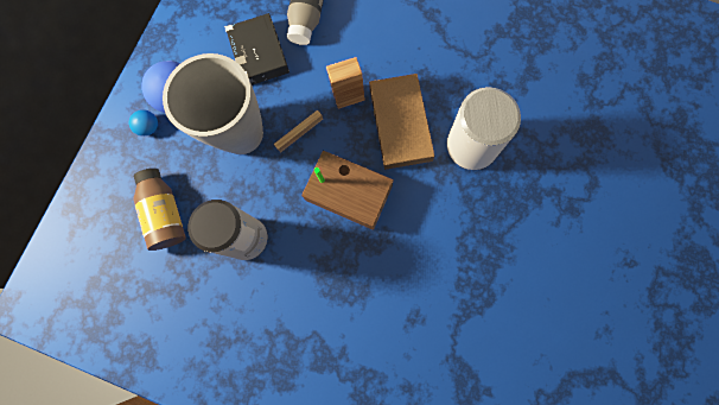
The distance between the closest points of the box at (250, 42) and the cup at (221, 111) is 3.2 centimetres.
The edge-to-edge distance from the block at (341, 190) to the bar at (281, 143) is 4.4 centimetres.
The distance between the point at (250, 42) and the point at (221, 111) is 10.2 centimetres.
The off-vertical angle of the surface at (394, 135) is 90°.
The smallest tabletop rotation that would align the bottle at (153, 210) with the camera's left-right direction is 69°.
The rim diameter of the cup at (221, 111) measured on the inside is 8.3 centimetres.
